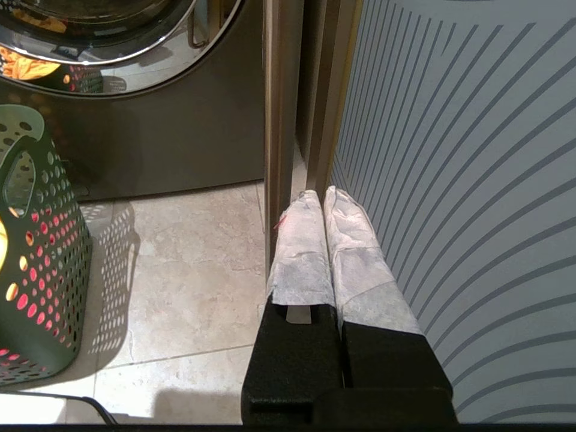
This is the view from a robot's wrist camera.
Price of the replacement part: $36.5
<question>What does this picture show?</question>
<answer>It shows a gripper reaching towards the frame of a striped grey panel, with a dark front-loading machine and a perforated laundry-style basket nearby.</answer>
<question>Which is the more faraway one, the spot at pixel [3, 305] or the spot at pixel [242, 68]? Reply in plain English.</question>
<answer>Of the spot at pixel [3, 305] and the spot at pixel [242, 68], the more remote from the camera is the spot at pixel [242, 68].</answer>
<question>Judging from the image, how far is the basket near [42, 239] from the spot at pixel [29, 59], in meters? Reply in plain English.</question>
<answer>Going straight from the basket near [42, 239] to the spot at pixel [29, 59] covers 0.287 metres.</answer>
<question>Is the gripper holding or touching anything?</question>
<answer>Nothing clearly held; its fingers are closed near the frame.</answer>
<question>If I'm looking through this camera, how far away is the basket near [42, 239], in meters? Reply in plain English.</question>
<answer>The photo places the basket near [42, 239] at a depth of 0.572 metres.</answer>
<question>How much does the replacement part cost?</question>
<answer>$36.5</answer>
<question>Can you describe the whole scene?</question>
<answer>A gripper with black arms and pale, wrapped fingertips points at the edge of a door or panel frame above a beige tiled floor. On the right is a grey panel with curved stripes, and at the upper left is a dark front-loading machine with a round door. A green basket with holes stands on the floor at the left.</answer>
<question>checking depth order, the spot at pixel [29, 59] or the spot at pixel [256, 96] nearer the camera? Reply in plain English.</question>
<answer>Comparing the spot at pixel [29, 59] and the spot at pixel [256, 96], the smaller distance from the camera belongs to the spot at pixel [29, 59].</answer>
